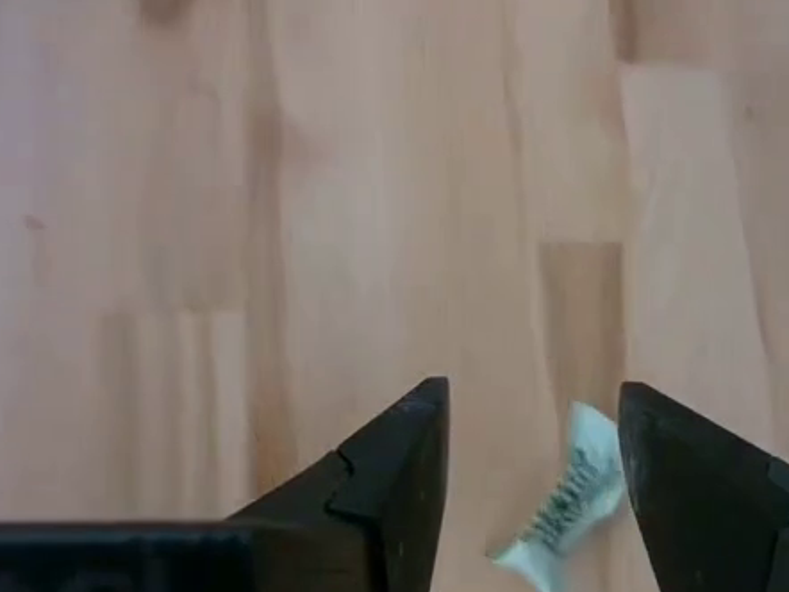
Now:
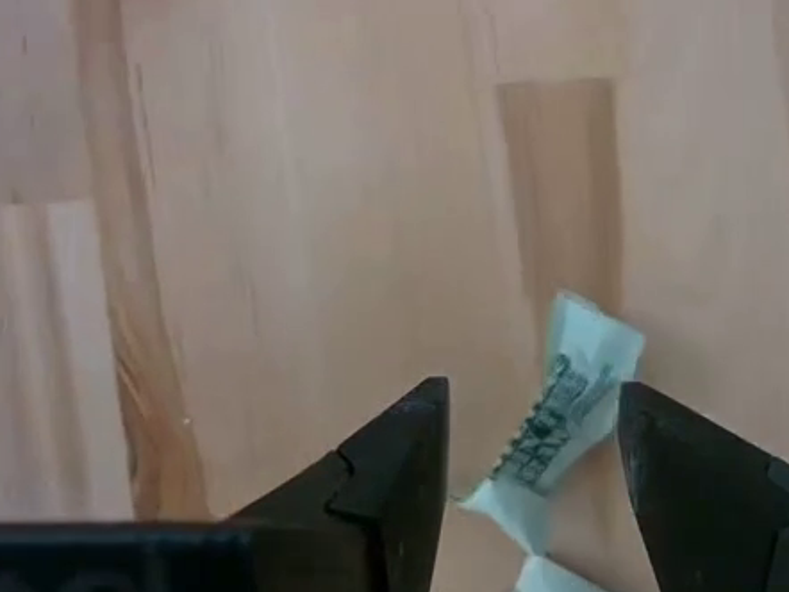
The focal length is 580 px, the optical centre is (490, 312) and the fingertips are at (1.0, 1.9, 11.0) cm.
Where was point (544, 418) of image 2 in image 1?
[563, 495]
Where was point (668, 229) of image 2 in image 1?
[659, 356]
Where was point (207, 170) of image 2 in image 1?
[329, 296]
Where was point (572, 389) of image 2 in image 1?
[586, 476]
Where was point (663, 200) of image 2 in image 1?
[656, 334]
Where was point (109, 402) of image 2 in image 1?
[241, 470]
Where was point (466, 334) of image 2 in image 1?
[507, 431]
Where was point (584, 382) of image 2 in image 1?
[595, 470]
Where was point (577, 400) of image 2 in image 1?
[589, 484]
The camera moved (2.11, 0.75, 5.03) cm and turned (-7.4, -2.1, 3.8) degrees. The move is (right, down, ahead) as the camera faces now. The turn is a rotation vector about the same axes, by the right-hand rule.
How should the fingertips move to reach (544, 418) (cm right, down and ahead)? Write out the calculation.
In image 1: (563, 495)
Lens distortion: small
Without the rotation = (563, 495) rotated by (7.4, 2.1, -3.8) degrees = (591, 411)
Disparity in x = 591 - 544 = 47 px
Pixels from centre = 591 - 490 = 101 px
Depth = (focal length * move right - pixels from centre * move ahead) / disparity = (580 * 2.11 - 101 * 5.03) / 47 = (1223.8 - 508.03) / 47 = 715.77 / 47 = 15.2 cm
Right of the camera = (x - centre x) * depth / focal length = (544 - 490) * 15.2 / 580 = 1.4 cm
Down from the camera = (y - centre y) * depth / focal length = (418 - 312) * 15.2 / 580 = 2.8 cm
Offset = (right, down, depth) - fingertips = (1.4, 2.8, 15.2) - (1.0, 1.9, 11.0) = (0.4, 0.9, 4.2) cm
Is that point where the fingertips would close? no
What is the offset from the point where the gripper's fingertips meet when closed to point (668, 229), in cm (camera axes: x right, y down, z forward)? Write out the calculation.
In image 1: (659, 356)
Lens distortion: small
Without the rotation = (659, 356) rotated by (7.4, 2.1, -3.8) degrees = (682, 269)
Disparity in y = 269 - 229 = 40 px
Pixels from centre = 269 - 312 = -43 px
Depth = (focal length * move down - pixels from centre * move ahead) / disparity = (580 * 0.75 - (-43) * 5.03) / 40 = (435 - (-216.29)) / 40 = 651.29 / 40 = 16.3 cm
Right of the camera = (x - centre x) * depth / focal length = (668 - 490) * 16.3 / 580 = 5.0 cm
Down from the camera = (y - centre y) * depth / focal length = (229 - 312) * 16.3 / 580 = -2.3 cm
Offset = (right, down, depth) - fingertips = (5.0, -2.3, 16.3) - (1.0, 1.9, 11.0) = (4.0, -4.2, 5.3) cm
Is that point where the fingertips would close? no
